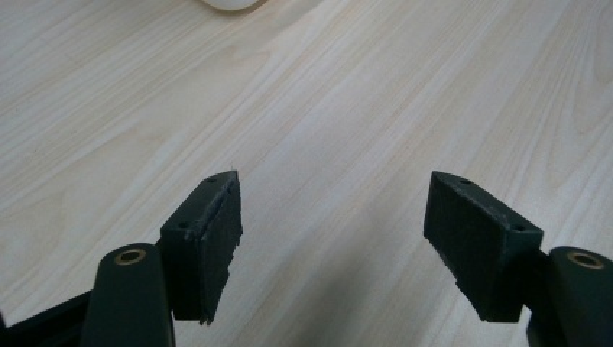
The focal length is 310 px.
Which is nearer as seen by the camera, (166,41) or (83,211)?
(83,211)

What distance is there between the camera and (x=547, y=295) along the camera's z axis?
0.062 meters

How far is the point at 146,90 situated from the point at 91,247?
0.091 m

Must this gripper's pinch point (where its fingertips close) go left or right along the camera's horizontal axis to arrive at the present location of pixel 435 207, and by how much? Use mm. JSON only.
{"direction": "right", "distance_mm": 30}

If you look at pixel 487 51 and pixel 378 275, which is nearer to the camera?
pixel 378 275

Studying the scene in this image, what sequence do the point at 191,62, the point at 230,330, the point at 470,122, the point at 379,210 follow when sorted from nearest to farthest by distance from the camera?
the point at 230,330 < the point at 379,210 < the point at 470,122 < the point at 191,62

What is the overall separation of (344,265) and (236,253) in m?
0.047

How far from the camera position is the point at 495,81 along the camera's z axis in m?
0.179

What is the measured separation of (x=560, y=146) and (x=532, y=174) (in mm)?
24

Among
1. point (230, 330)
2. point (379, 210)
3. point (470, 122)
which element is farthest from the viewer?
point (470, 122)

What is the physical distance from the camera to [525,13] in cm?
20.4

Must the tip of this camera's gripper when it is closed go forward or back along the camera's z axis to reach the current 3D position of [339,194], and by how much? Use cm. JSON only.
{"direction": "forward", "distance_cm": 3.5}

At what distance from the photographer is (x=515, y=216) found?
0.239 ft

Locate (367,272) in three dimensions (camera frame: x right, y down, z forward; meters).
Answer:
(0.026, 0.042, 0.132)

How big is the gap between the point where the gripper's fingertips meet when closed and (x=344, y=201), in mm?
35

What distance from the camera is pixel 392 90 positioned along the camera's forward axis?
0.177 m

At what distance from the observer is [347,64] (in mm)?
186

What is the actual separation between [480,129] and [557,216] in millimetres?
53

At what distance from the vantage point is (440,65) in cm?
18.5

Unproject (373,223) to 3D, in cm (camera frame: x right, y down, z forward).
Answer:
(3.0, 2.2, 14.2)

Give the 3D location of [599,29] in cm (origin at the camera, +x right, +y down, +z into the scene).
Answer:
(18.3, -9.0, 19.6)

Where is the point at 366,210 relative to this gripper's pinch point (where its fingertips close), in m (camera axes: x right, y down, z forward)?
(0.018, 0.009, 0.031)

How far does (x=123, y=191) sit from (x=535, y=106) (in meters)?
0.219

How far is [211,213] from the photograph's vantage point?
0.249 feet

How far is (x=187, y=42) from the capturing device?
19.7 centimetres

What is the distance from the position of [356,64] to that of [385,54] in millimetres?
20

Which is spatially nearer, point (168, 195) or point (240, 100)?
point (168, 195)
